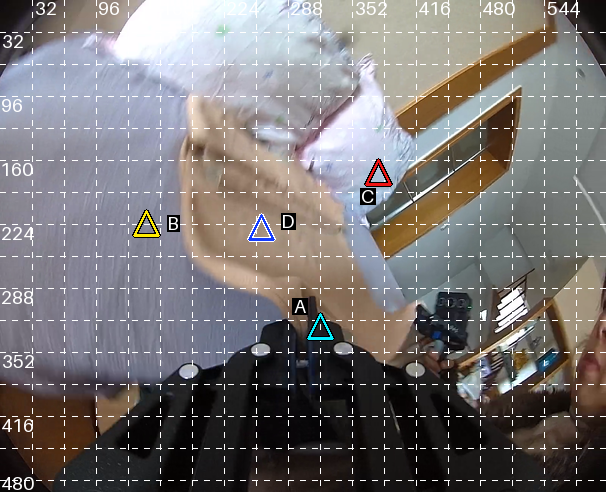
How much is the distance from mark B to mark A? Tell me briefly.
Estimated: 5.8 inches.
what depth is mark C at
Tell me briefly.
Close to 28.4 inches.
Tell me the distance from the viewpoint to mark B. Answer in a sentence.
That's 5.8 inches.
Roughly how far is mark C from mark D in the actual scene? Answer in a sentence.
That's roughly 22.7 inches.
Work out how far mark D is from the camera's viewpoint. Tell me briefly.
Estimated at 11.3 inches.
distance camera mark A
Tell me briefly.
Maybe 3.7 inches.
